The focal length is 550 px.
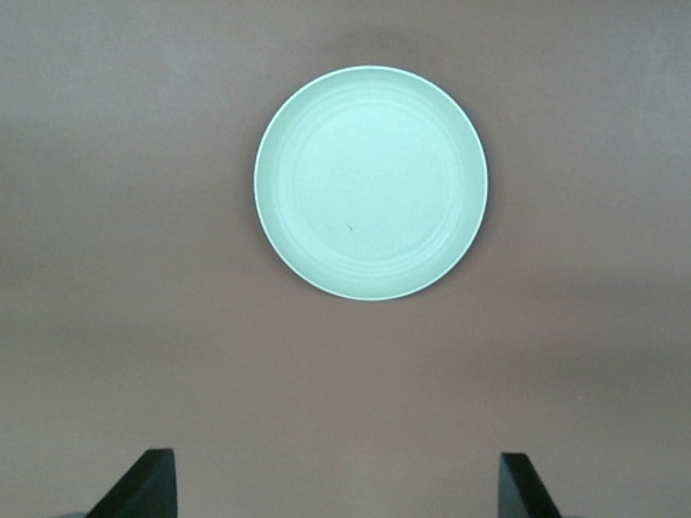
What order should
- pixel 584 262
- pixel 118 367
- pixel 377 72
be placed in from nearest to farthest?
pixel 377 72, pixel 584 262, pixel 118 367

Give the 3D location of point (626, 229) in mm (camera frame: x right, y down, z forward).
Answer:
(286, -30, 538)

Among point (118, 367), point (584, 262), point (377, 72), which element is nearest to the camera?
point (377, 72)

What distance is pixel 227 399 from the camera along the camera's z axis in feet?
2.01

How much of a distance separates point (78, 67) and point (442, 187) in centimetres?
38.0

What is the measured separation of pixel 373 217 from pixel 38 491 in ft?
1.67

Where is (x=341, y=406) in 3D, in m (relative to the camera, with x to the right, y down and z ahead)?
(-0.003, 0.163, 0.602)

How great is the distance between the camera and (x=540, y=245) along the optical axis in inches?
21.61

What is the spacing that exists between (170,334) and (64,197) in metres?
0.18

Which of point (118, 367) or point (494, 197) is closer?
point (494, 197)

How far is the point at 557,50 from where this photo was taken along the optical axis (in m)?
0.51

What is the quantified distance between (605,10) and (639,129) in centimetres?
11.7

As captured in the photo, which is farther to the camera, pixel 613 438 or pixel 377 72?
pixel 613 438

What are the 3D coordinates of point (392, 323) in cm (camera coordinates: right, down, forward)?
(5.1, 6.8, 57.9)

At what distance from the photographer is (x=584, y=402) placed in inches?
22.63

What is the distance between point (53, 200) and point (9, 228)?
0.06 meters

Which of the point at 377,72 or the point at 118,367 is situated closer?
the point at 377,72

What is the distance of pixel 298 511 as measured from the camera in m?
0.63

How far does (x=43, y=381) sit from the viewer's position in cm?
62.7

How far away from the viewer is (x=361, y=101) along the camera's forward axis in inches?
21.03

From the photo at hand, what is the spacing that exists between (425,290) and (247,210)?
202 millimetres

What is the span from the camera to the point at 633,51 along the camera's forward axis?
50.7 centimetres

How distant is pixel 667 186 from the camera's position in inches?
20.75
